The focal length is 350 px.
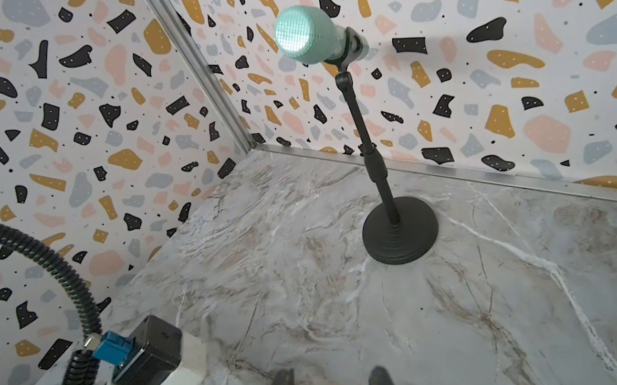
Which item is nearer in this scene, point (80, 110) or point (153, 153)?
point (80, 110)

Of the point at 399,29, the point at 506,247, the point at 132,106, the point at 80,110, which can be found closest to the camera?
the point at 506,247

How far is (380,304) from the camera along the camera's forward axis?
1.546ft

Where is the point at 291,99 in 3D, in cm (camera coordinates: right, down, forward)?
(-3.4, -18.5, 75.0)

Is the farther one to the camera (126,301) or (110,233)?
(110,233)

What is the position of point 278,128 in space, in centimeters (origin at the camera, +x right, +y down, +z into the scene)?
(-7.1, -14.5, 85.6)

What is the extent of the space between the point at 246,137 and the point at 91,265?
1.434 feet

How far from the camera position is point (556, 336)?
14.05 inches

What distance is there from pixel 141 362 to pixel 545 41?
1.613 feet

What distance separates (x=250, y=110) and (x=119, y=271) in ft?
1.46

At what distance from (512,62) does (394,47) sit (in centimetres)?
16.6

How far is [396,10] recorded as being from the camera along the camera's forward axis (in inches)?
19.00

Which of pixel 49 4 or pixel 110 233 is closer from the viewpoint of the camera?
pixel 49 4

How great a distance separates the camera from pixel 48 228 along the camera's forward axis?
707mm

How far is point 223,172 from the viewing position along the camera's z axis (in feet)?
3.13

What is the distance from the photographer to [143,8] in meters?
0.75

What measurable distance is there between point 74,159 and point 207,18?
367mm

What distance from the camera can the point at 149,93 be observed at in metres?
0.79

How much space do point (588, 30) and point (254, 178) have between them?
641mm

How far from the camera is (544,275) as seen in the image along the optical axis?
1.320ft

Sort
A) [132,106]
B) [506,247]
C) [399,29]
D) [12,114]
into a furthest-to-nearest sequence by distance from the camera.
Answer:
[132,106], [12,114], [399,29], [506,247]

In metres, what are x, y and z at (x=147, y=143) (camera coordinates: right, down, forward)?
(-0.353, -0.102, 0.807)

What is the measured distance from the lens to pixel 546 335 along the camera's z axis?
36.2 centimetres
